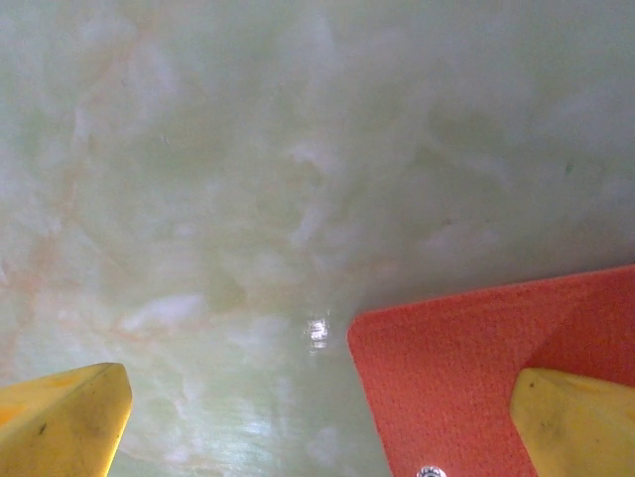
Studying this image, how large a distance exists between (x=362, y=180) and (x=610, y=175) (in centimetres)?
4.8

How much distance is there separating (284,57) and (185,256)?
0.06m

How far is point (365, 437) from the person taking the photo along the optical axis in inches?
4.34

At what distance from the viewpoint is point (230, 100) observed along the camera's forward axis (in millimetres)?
87

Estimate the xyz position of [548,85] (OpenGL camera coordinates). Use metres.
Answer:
(0.043, 0.028, -0.071)

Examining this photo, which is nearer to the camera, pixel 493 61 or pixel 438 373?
pixel 493 61

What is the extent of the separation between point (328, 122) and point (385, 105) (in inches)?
0.48

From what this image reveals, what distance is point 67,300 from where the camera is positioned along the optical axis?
0.12 meters

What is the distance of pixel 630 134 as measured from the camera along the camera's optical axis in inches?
2.79

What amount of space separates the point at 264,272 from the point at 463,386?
5.6 centimetres

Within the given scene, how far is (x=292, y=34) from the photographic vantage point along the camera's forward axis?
7.9cm

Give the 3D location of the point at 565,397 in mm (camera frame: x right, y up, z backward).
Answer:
(48, -31, -74)

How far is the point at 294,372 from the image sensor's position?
0.11 m

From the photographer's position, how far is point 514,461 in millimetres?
97

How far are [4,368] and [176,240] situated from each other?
96mm

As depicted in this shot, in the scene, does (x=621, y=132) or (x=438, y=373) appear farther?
(x=438, y=373)

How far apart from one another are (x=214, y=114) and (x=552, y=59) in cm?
6.9

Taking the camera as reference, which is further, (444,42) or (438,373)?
(438,373)

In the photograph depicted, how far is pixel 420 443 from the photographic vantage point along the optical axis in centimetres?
10.3

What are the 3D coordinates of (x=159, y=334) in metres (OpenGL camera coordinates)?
(-0.047, -0.029, -0.116)

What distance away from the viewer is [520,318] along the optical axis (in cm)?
8.4
